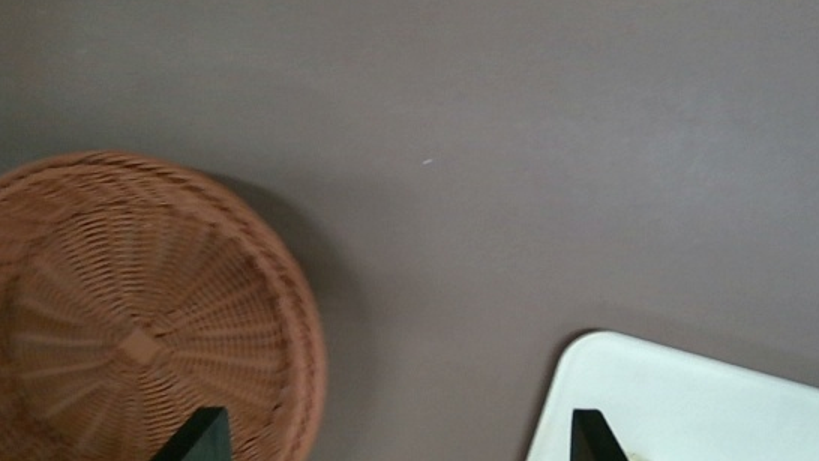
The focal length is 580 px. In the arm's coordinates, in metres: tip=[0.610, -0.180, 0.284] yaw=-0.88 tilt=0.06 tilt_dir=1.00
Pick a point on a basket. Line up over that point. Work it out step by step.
Basket: at (132, 296)
Spot straight below the gripper: (436, 256)
Gap right in the image: about -0.229 m
Gap up in the image: about -0.026 m
Image right, in the arm's axes = (cos(yaw), sin(yaw)) = (cos(-0.88), sin(-0.88)) = (0.637, -0.771)
Image up, in the arm's axes = (-sin(yaw), cos(yaw)) = (0.771, 0.637)
Move = gap right * image right + gap up * image up = -0.229 * (0.637, -0.771) + (-0.026) * (0.771, 0.637) = (-0.166, 0.160) m
Goal = tip + move = (0.610, -0.180) + (-0.166, 0.160) = (0.444, -0.020) m
Length of the move = sqrt((-0.166)^2 + 0.160^2) = 0.231 m
Lined up before moving (within 0.02 m)? 0.231 >= 0.02, so no
